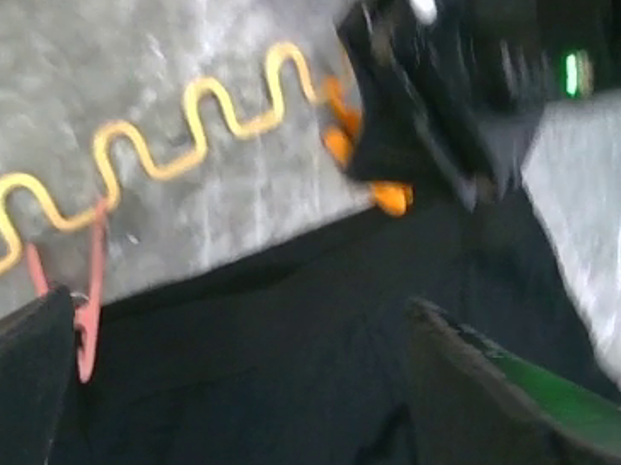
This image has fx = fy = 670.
The distance separating the red clip seen at (86,321) from the fingertips is 154 mm.
